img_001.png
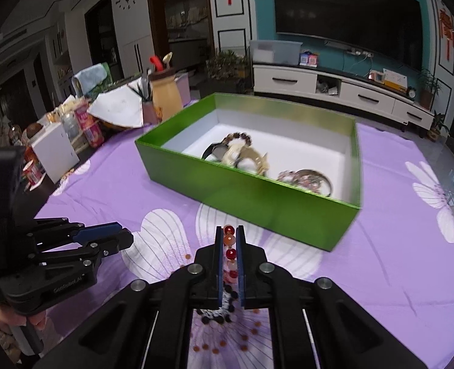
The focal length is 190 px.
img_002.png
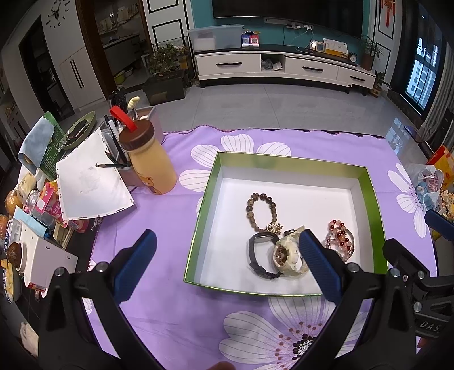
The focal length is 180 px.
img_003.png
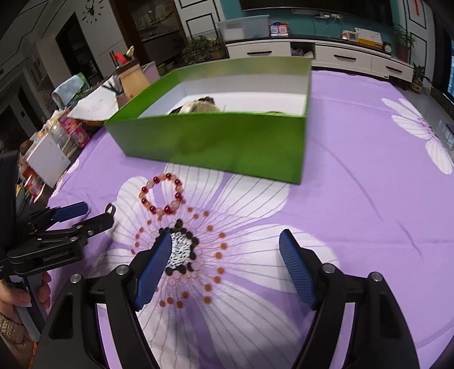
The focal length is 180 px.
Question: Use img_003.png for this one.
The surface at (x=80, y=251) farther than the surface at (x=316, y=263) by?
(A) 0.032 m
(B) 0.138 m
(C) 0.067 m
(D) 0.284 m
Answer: A

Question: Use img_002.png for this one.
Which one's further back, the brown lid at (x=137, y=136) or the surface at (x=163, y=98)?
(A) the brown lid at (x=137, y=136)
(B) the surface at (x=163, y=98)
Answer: B

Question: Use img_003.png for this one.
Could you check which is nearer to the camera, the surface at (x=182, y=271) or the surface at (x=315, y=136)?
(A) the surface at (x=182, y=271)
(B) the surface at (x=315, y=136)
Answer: A

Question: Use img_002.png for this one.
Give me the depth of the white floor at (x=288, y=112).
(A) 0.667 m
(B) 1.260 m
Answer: B

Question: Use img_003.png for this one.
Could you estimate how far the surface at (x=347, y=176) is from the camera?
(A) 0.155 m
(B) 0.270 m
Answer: A

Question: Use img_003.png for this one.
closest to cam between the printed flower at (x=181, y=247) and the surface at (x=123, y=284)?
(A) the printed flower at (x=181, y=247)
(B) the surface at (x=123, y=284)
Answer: B

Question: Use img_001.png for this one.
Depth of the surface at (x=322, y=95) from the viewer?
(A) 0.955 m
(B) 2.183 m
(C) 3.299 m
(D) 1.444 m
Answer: D

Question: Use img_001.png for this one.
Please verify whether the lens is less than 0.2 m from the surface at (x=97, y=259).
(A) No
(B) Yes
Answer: B

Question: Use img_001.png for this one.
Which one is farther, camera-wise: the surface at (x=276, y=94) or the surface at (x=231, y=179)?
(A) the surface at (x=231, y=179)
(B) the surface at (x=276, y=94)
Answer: B

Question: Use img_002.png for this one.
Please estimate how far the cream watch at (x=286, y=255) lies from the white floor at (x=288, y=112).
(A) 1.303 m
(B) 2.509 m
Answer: A

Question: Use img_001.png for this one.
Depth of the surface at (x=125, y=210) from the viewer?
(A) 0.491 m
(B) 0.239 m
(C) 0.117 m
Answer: B

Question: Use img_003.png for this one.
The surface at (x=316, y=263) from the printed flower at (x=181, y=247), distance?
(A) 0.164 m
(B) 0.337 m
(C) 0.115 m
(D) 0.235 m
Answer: C

